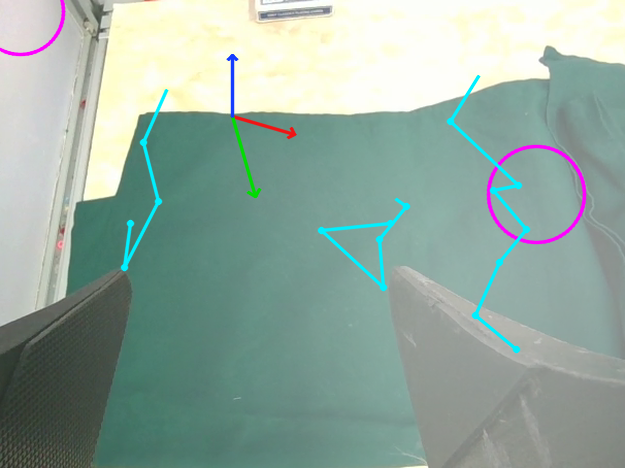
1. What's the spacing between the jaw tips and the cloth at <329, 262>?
That's about 9.8 in.
